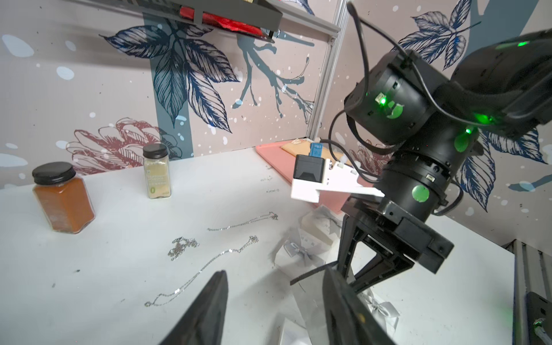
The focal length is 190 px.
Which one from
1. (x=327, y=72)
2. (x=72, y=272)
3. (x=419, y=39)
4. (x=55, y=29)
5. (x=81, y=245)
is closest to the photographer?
(x=72, y=272)

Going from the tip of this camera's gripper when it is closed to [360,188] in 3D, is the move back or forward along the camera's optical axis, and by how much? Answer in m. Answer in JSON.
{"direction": "forward", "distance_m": 0.097}

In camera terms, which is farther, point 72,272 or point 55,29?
point 55,29

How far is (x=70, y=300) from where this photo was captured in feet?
0.816

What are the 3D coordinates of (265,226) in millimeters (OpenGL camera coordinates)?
(-20, -115, -411)

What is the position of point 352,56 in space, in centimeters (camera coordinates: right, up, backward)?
(30.2, 41.2, -75.8)

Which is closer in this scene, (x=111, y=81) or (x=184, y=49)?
(x=111, y=81)

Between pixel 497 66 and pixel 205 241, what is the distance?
0.424 m

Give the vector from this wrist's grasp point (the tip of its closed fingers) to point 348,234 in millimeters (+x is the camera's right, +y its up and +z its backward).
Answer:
(76, -13, -107)

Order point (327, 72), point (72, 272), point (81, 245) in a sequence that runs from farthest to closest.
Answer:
1. point (327, 72)
2. point (81, 245)
3. point (72, 272)

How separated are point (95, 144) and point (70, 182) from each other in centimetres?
20.9

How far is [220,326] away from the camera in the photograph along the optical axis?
8.4cm

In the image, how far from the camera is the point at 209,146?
2.157 ft

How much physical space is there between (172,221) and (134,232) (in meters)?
0.062

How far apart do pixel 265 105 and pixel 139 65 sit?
40.2 cm

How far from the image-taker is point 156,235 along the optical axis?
1.143 feet

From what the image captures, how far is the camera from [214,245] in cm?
35.2

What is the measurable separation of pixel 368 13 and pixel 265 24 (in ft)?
1.567

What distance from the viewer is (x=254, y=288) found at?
11.85 inches

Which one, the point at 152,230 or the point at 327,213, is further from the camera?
the point at 327,213

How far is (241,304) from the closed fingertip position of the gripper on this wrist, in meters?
0.233

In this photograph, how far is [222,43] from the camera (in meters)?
0.555

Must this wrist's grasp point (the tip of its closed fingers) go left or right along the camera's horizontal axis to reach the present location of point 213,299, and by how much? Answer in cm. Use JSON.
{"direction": "left", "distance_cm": 2.4}

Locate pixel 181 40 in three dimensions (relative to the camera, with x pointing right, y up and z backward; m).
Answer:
(-0.236, 0.303, -0.489)

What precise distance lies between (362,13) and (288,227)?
757 millimetres

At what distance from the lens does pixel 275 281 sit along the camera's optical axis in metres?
0.316

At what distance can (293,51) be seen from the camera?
0.716m
